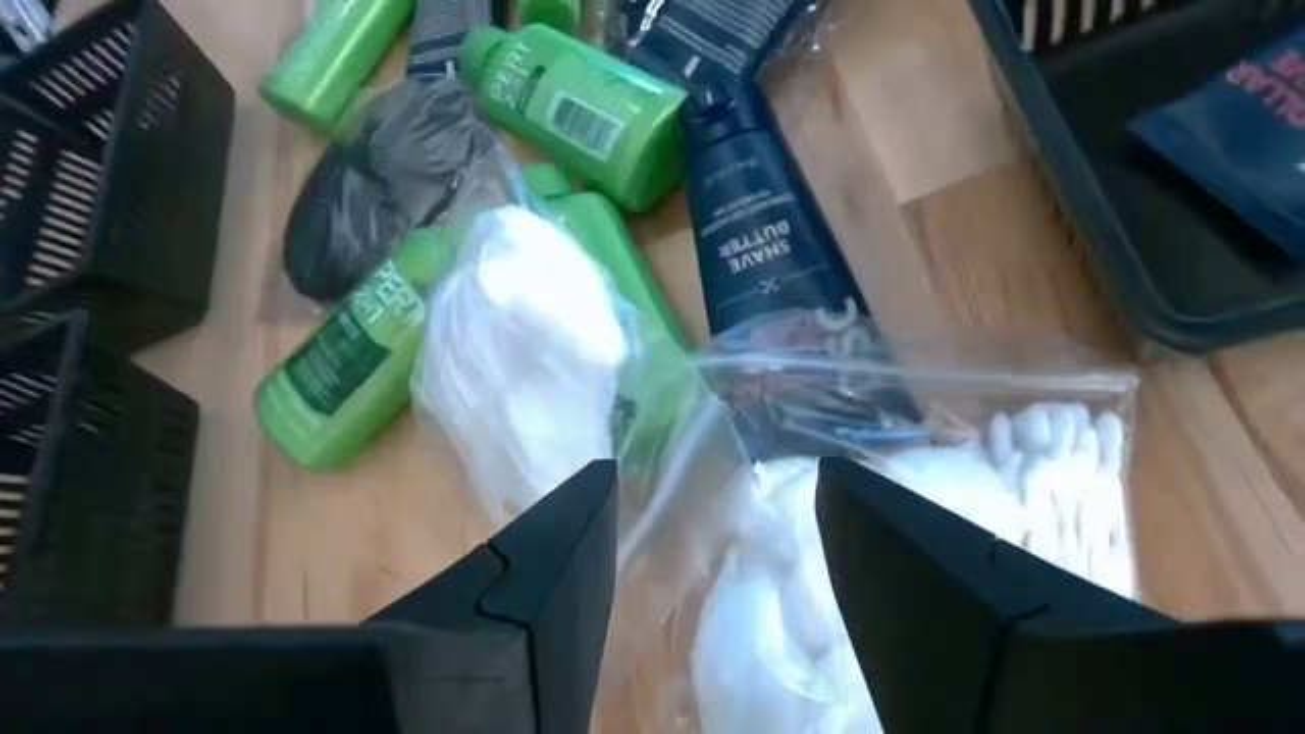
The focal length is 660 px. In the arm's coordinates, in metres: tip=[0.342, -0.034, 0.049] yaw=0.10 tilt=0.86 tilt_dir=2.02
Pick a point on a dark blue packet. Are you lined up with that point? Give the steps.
Dark blue packet: pixel (1226, 133)
Spot straight below the gripper: (779, 521)
Offset right in the image ≈ 0.104 m
Offset up in the image ≈ 0.079 m
Image right, in the arm's axes = (cos(yaw), sin(yaw)) = (cos(0.10), sin(0.10)) = (0.995, 0.100)
Image up, in the arm's axes = (-sin(yaw), cos(yaw)) = (-0.100, 0.995)
Move = offset right · image right + offset up · image up = 0.104 · (0.995, 0.100) + 0.079 · (-0.100, 0.995) = (0.096, 0.089) m
Goal = tip + move = (0.342, -0.034) + (0.096, 0.089) = (0.438, 0.055) m
Length of the move = √(0.096² + 0.089²) = 0.131 m
Lined up (within 0.02 m)? 0.131 ≥ 0.02, so no
